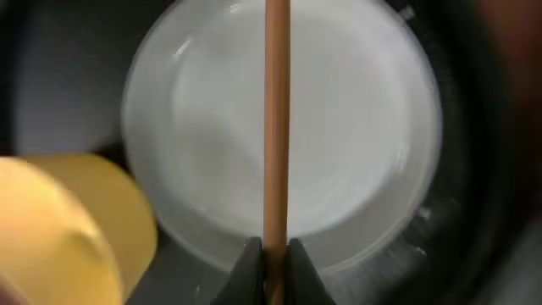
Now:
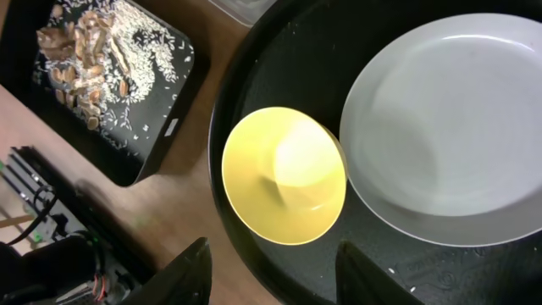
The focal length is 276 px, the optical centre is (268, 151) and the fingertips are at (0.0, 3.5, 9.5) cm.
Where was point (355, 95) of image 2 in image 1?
[138, 106]
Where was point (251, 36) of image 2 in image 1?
out of view
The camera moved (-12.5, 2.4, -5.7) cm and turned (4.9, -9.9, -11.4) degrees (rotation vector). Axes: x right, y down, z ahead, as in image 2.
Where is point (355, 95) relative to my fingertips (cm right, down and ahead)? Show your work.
Same point in image 1: (138, 106)
Lens distortion: small
With the camera's turn undone = (138, 106) rotated by (-4.9, 9.9, 11.4) degrees = (202, 113)
Parallax in x = 202 − 355 = -153 px
Pixels from centre = 202 − 268 = -66 px
Depth = (focal length × move right − pixels from centre × move ahead) ÷ parallax = (276 × (-12.5) − (-66) × (-5.7)) ÷ (-153) = (-3450 − 376.2) ÷ (-153) = -3826.2 ÷ (-153) = 25.0 cm
Right of the camera = (x − centre x) × depth ÷ focal length = (355 − 268) × 25.0 ÷ 276 = 7.9 cm
Down from the camera = (y − centre y) × depth ÷ focal length = (95 − 151) × 25.0 ÷ 276 = -5.1 cm
From the fingertips = (right, down, depth) − fingertips = (7.9, -5.1, 25.0) − (0.0, 3.5, 9.5) = (7.9, -8.6, 15.5) cm
Would closing now pinch that exact spot? no
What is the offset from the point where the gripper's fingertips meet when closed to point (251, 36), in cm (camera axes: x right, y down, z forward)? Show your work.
Same point in image 1: out of view, so can't triangulate
Depth ≈ 27.1 cm
Right of the camera = (x − centre x) × depth ÷ focal length = (251 − 268) × 27.1 ÷ 276 = -1.7 cm
Down from the camera = (y − centre y) × depth ÷ focal length = (36 − 151) × 27.1 ÷ 276 = -11.3 cm
From the fingertips = (right, down, depth) − fingertips = (-1.7, -11.3, 27.1) − (0.0, 3.5, 9.5) = (-1.7, -14.8, 17.6) cm
Would closing now pinch that exact spot? no
